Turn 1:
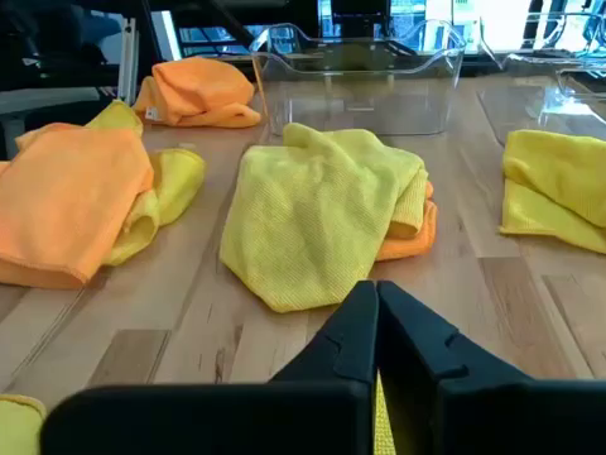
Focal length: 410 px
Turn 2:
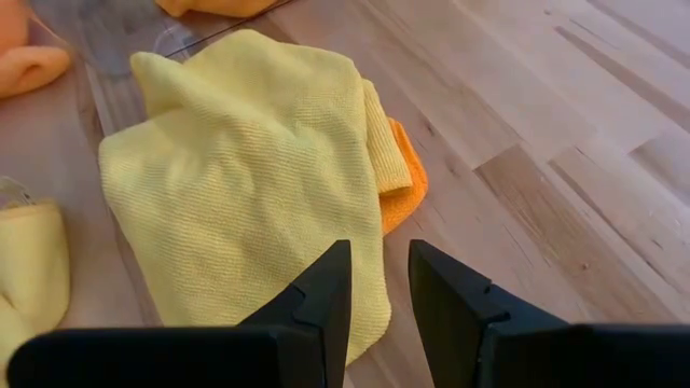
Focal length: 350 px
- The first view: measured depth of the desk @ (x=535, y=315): 271 mm.
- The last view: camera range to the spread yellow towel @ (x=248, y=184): 183 mm.
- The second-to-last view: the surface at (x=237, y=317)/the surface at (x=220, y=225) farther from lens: The surface at (x=220, y=225).
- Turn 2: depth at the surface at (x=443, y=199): 228 mm.
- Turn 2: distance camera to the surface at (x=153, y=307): 216 mm.
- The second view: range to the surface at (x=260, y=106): 216 mm.
